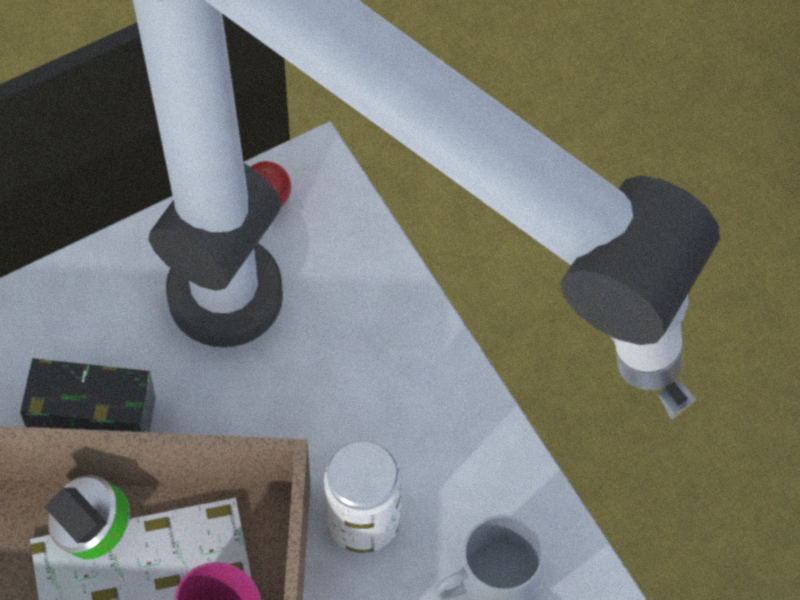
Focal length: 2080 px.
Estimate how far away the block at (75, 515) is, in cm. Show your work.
Physical size ≈ 5.8 cm
Edges: (57, 494), (94, 536)
Apparent size = √((94 - 57)² + (536 - 494)²) = 56 px
Depth = focal length · physical size / apparent size = 2080 · 5.8 / 56 = 215.4 cm
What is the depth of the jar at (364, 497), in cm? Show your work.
Physical size ≈ 7.8 cm
Edges: (325, 497), (400, 497)
Apparent size = 400 - 325 = 75 px
Depth = focal length · physical size / apparent size = 2080 · 7.8 / 75 = 216.3 cm
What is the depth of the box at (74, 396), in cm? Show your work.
Physical size ≈ 14.0 cm
Edges: (25, 391), (153, 405)
Apparent size = √((153 - 25)² + (405 - 391)²) = 129 px
Depth = focal length · physical size / apparent size = 2080 · 14.0 / 129 = 225.7 cm
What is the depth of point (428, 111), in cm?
176.6
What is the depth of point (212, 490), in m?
2.280
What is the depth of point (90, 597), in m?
2.207
